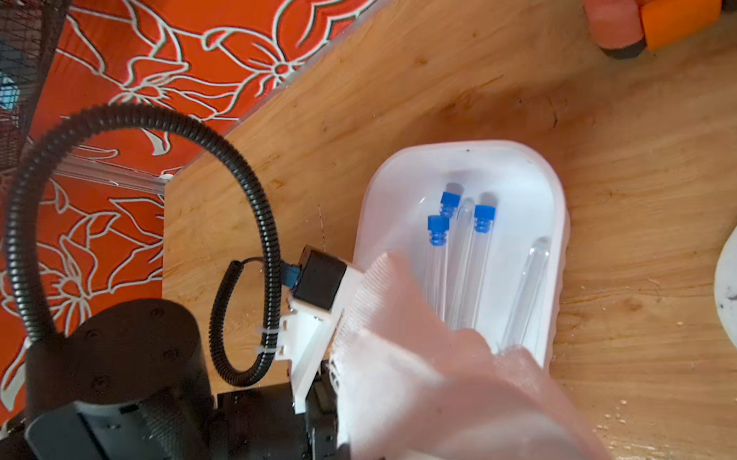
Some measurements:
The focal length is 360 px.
Of the point at (496, 2) and the point at (115, 97), nearest the camera position is the point at (496, 2).
Of the point at (669, 253) and the point at (204, 92), the one in front from the camera's view is the point at (669, 253).
Comparing the point at (131, 380) with the point at (722, 335), the object at greater depth is the point at (722, 335).
The z-distance from the camera to the point at (435, 136) is 36.2 centimeters.
